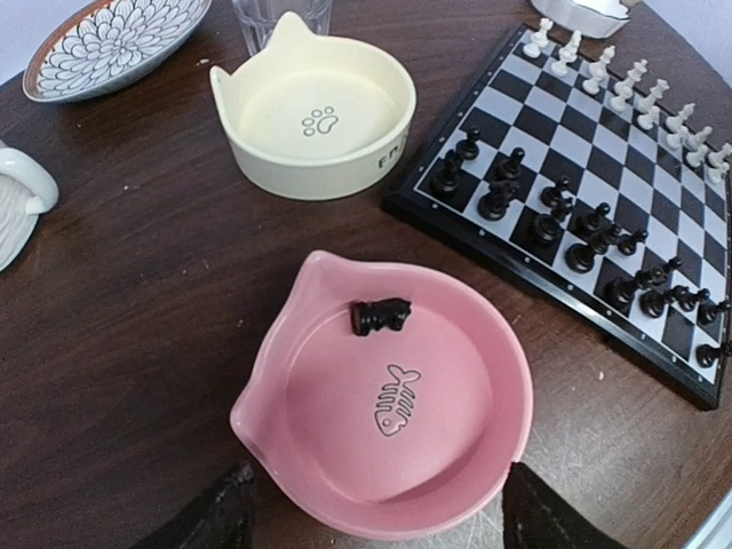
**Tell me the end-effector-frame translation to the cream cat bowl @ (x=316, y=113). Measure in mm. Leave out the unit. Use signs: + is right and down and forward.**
-46, -94, 214

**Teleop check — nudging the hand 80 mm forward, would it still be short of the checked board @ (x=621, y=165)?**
yes

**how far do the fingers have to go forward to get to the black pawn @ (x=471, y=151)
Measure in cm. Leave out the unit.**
18.4

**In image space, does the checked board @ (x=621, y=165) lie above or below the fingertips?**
above

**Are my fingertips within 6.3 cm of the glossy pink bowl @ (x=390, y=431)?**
no

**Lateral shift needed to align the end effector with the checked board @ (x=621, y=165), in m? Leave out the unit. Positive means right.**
0.191

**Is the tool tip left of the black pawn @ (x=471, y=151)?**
yes

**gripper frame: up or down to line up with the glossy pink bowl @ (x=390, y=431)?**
down

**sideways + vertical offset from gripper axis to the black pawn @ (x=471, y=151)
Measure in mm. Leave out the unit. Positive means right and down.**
58, -70

